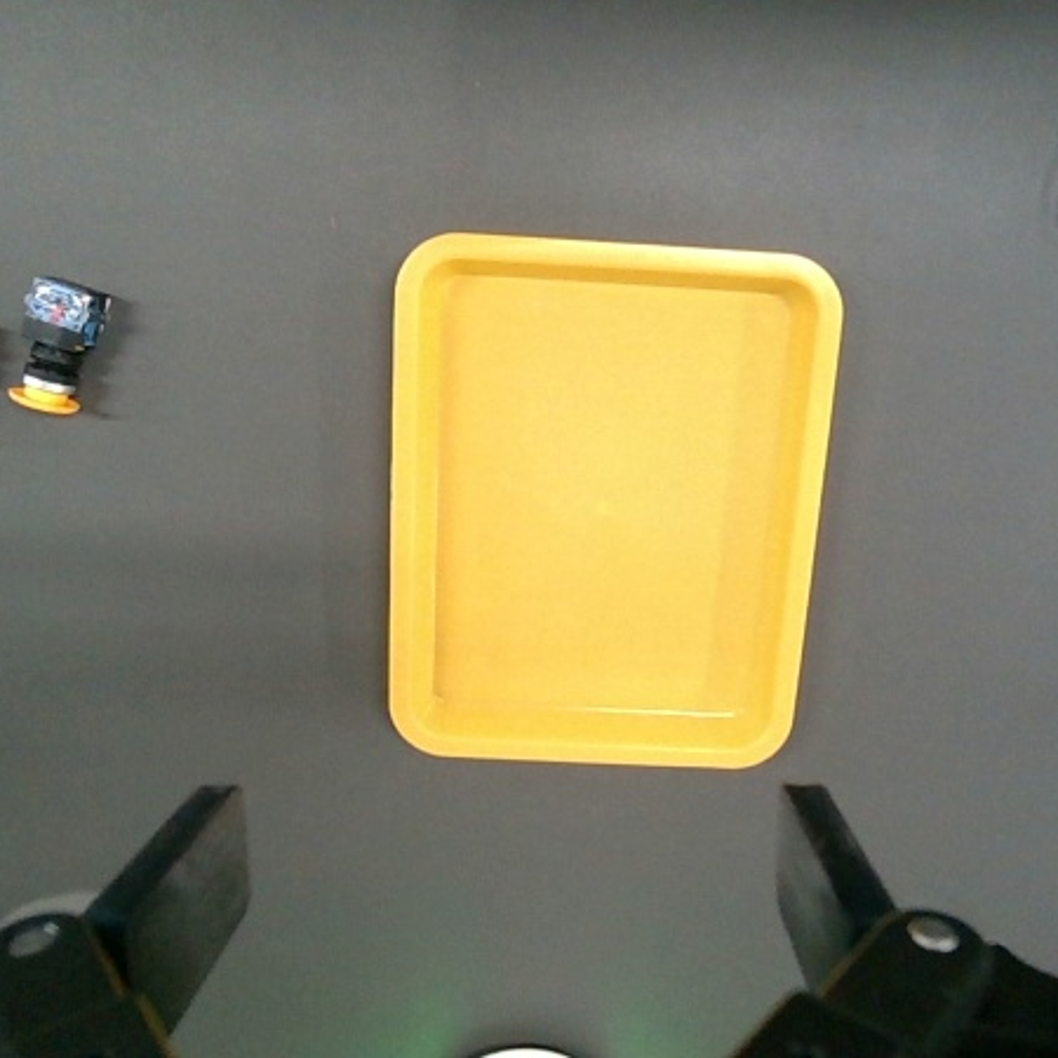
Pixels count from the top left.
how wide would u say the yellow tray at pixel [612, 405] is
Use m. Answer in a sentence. In reality, the yellow tray at pixel [612, 405] is 0.264 m wide.
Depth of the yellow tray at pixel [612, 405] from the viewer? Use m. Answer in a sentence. Judging by eye, the yellow tray at pixel [612, 405] is 0.577 m from the camera.
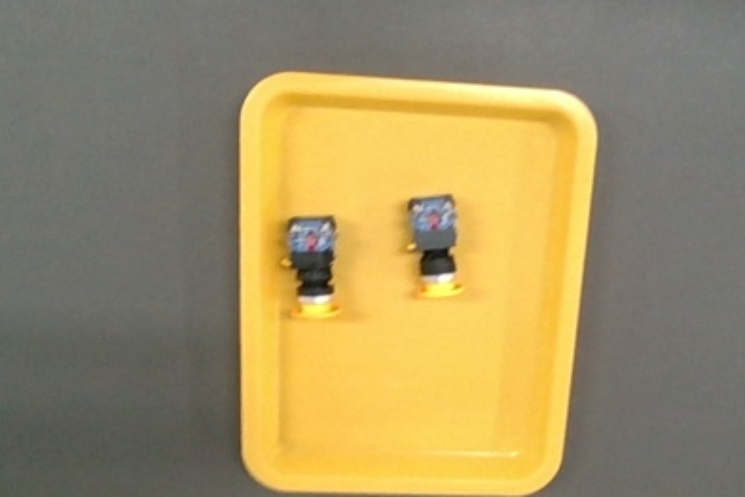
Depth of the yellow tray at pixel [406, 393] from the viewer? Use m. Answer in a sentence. Judging by eye, the yellow tray at pixel [406, 393] is 0.625 m from the camera.
